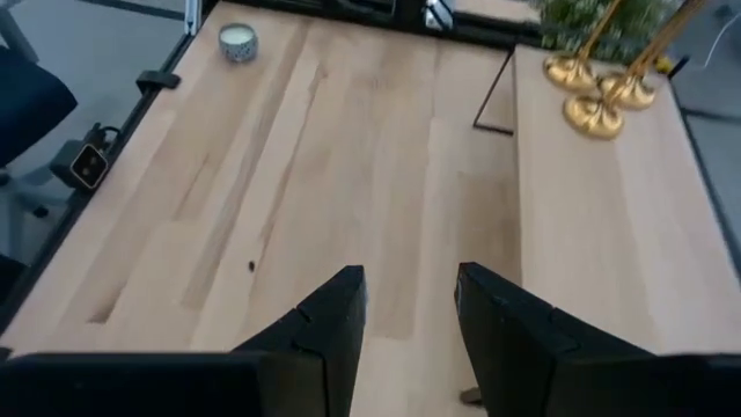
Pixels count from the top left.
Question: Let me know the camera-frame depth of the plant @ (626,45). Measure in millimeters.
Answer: 518

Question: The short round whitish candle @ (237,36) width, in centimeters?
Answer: 5.9

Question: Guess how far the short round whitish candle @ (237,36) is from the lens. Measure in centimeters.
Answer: 60.6

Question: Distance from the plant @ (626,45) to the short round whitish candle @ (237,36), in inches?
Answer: 23.0

